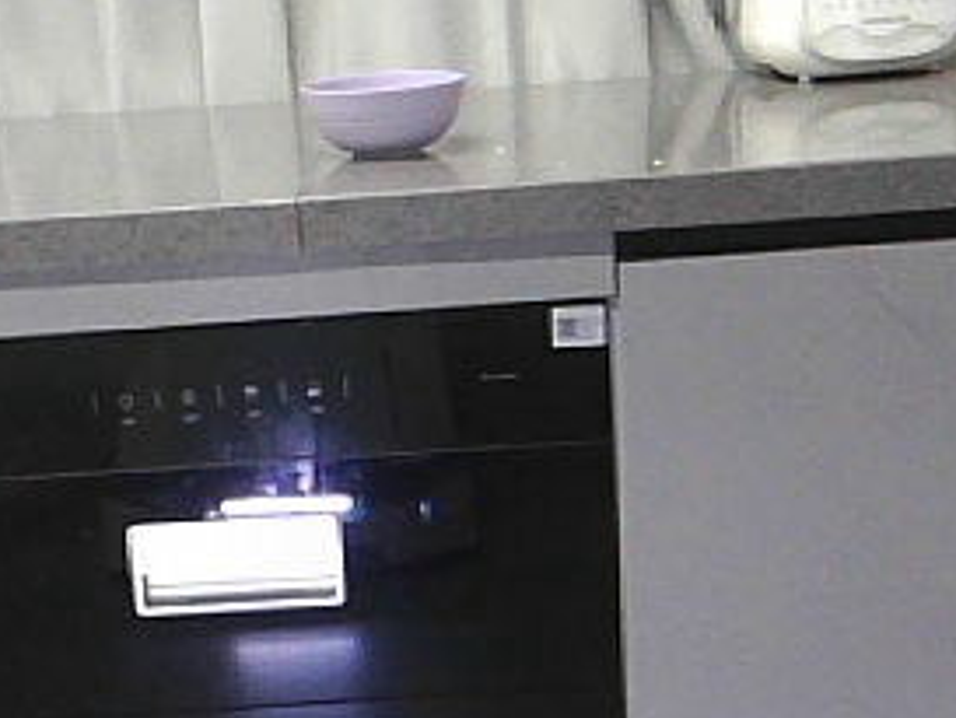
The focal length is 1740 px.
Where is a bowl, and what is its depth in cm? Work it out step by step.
Location: (379, 113)
Endpoints: (313, 113), (456, 113)
Apparent size = 456 - 313 = 143 px
Physical size ≈ 11.3 cm
Depth = focal length · physical size / apparent size = 1740 · 11.3 / 143 = 137.5 cm
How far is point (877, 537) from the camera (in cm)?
132.9
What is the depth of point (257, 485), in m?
1.324
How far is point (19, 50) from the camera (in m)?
1.844
